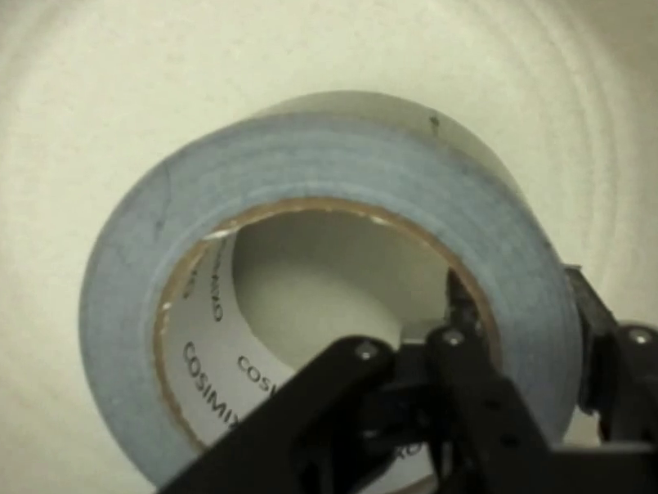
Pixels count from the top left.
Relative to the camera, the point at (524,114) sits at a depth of 0.176 m.
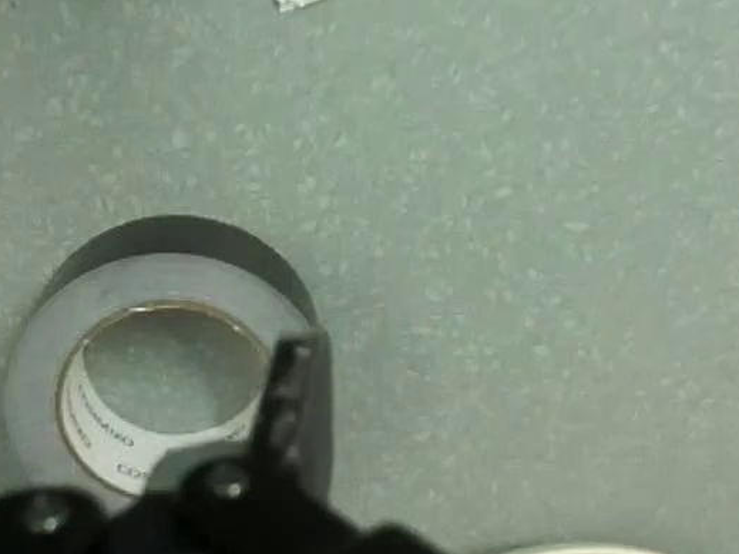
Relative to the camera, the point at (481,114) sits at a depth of 0.416 m.
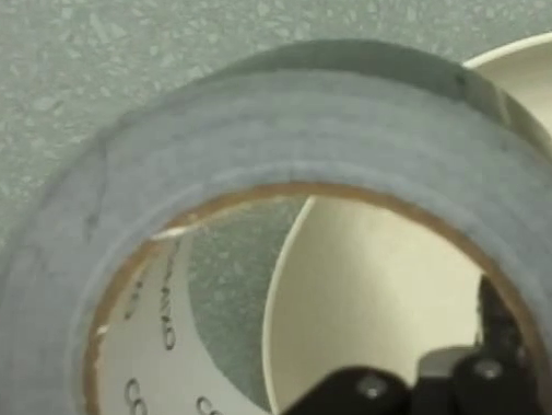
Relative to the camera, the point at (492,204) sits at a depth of 0.122 m.
